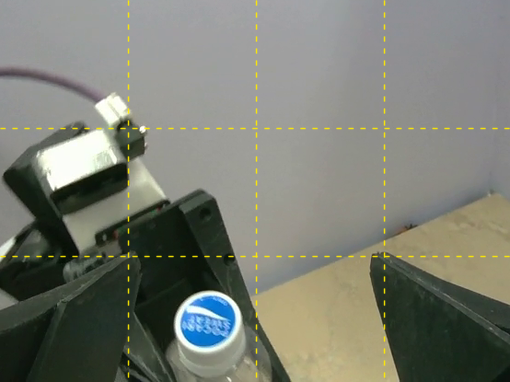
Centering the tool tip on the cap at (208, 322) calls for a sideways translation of 0.02 m to the left.
